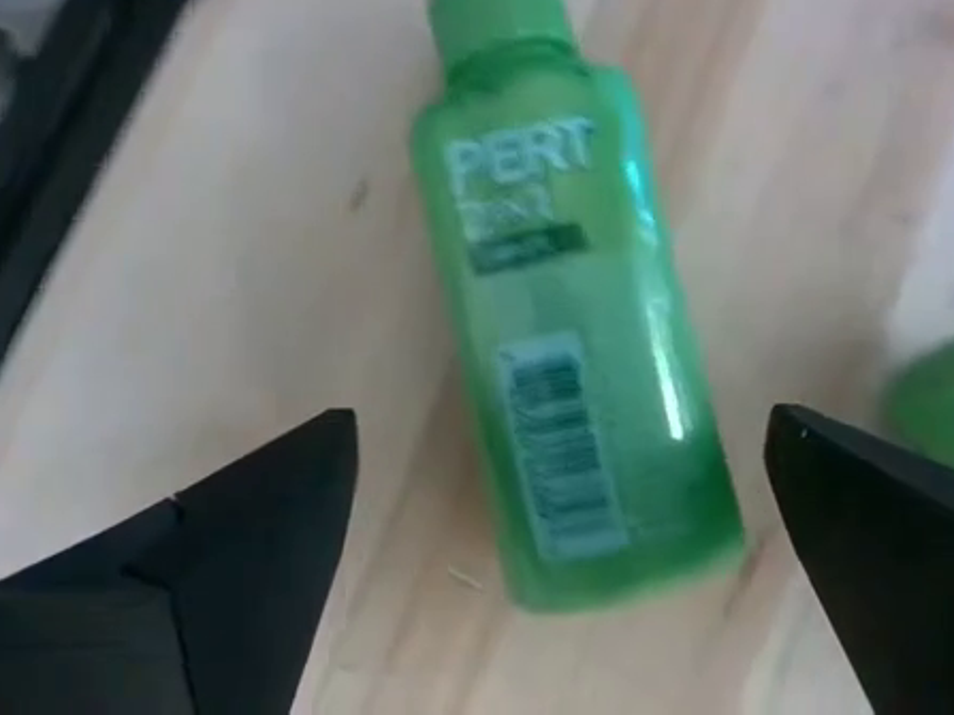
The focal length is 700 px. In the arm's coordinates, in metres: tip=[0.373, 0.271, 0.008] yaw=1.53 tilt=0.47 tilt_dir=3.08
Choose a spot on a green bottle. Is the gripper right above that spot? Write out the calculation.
Green bottle: pixel (609, 472)
Spot straight below the gripper: (578, 445)
Error right in the picture ~ 0.003 m
Error up in the picture ~ -0.003 m
Picture right, in the arm's axes = (cos(yaw), sin(yaw)) = (cos(1.53), sin(1.53)) = (0.041, 0.999)
Picture up, in the arm's axes = (-sin(yaw), cos(yaw)) = (-0.999, 0.041)
Move = error right * picture right + error up * picture up = 0.003 * (0.041, 0.999) + (-0.003) * (-0.999, 0.041) = (0.003, 0.003) m
Goal = tip + move = (0.373, 0.271) + (0.003, 0.003) = (0.376, 0.274) m
Distance to move = sqrt(0.003**2 + 0.003**2) = 0.004 m
Lined up (within 0.02 m)? 0.004 < 0.02, so yes
